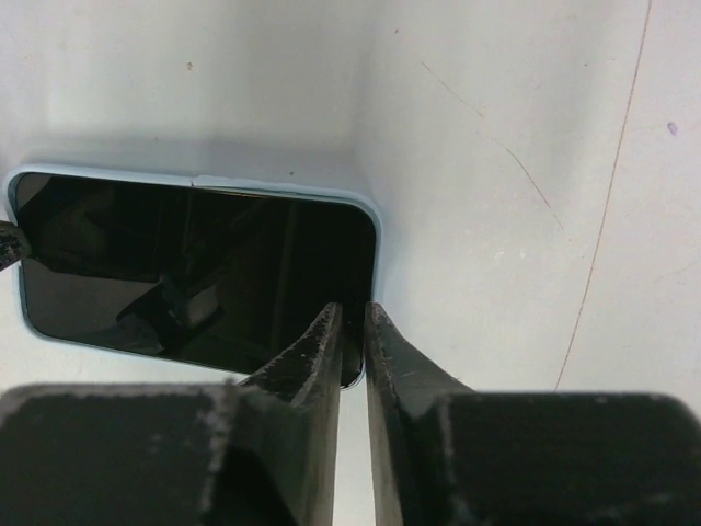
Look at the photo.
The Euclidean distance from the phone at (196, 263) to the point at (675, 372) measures seven inches.
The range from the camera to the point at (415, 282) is seven inches.
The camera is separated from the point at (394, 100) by six inches.
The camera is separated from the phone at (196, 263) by seven inches.
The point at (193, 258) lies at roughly seven inches from the camera.
